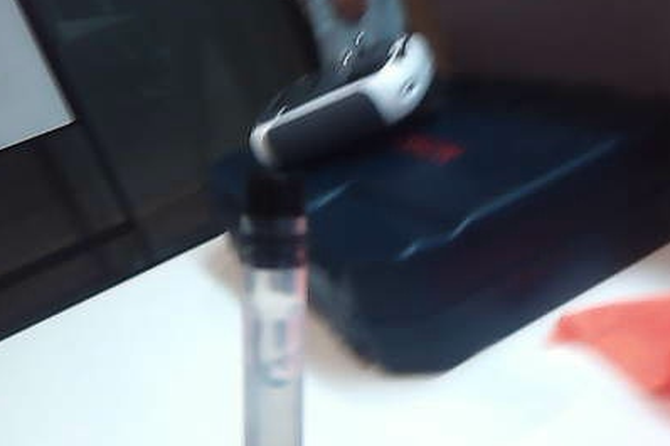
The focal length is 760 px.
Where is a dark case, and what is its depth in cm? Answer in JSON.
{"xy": [472, 219], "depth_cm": 46.1}
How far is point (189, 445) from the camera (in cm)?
50.7
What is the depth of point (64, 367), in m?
0.673
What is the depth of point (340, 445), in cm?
45.6
